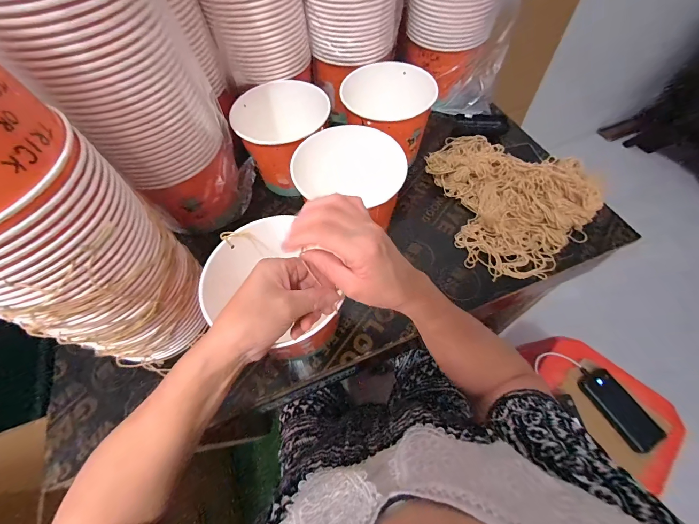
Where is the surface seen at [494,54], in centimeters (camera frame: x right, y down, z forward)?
(29.4, -42.0, 60.8)

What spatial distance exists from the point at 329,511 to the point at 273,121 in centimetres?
59.0

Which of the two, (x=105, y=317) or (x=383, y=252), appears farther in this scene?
(x=105, y=317)

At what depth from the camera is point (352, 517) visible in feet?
0.740

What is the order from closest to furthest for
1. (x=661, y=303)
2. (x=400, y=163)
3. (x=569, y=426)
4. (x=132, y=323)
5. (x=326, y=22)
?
(x=569, y=426) → (x=132, y=323) → (x=400, y=163) → (x=326, y=22) → (x=661, y=303)

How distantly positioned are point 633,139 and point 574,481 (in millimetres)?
2086

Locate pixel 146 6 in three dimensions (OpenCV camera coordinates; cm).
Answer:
(-19.9, -25.1, 29.5)

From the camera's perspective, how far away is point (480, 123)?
2.111 feet

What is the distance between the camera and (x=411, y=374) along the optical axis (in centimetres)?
63.9

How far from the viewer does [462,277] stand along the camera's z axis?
0.474 meters

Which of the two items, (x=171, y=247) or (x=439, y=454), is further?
(x=171, y=247)

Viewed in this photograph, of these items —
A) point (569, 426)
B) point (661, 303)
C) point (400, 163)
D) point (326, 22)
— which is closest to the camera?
point (569, 426)

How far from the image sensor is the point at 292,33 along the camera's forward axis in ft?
1.656

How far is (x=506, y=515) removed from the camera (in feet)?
0.699

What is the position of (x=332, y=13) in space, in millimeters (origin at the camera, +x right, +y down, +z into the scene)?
(-29, -412, 497)

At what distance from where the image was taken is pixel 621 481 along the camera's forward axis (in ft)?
0.721

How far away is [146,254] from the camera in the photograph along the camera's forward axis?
12.74 inches

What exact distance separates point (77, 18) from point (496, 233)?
556 mm

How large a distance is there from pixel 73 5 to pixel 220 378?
34.6 cm

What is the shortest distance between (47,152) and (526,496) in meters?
0.441

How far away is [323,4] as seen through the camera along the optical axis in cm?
49.2

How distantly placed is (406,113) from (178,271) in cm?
41.7

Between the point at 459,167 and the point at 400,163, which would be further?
the point at 459,167
